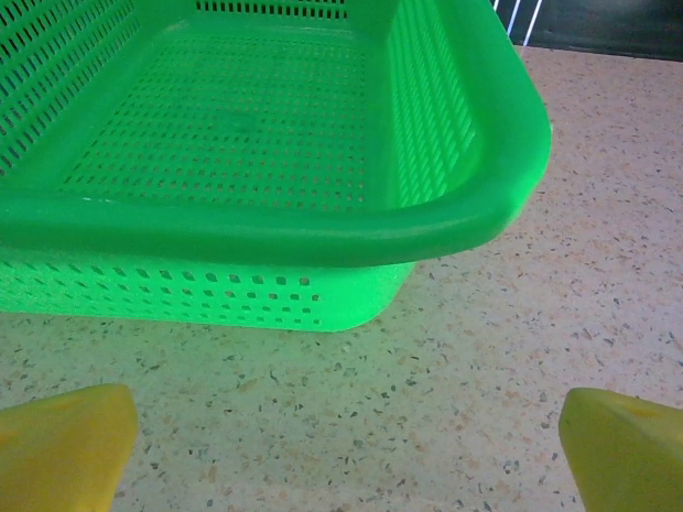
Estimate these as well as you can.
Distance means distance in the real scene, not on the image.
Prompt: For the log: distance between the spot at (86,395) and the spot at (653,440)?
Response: 101mm or so.

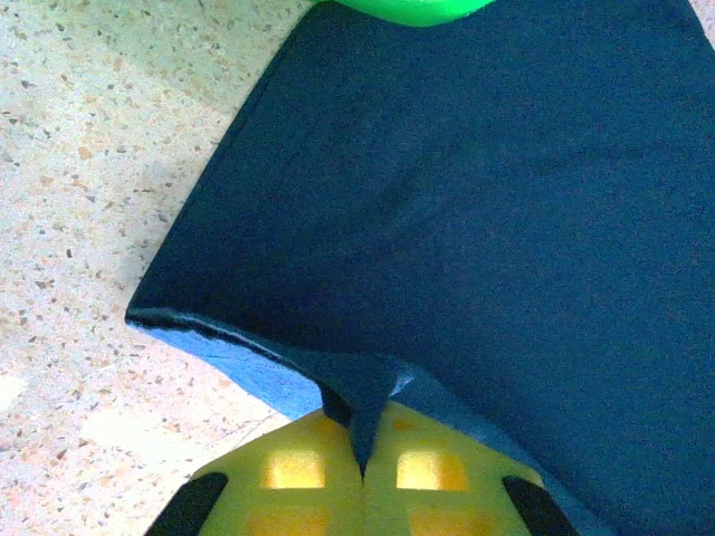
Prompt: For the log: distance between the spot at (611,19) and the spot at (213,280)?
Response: 249mm or so.

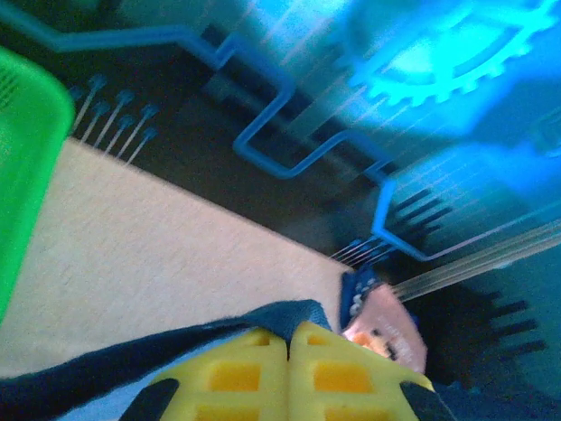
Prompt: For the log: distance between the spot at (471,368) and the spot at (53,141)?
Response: 918mm or so.

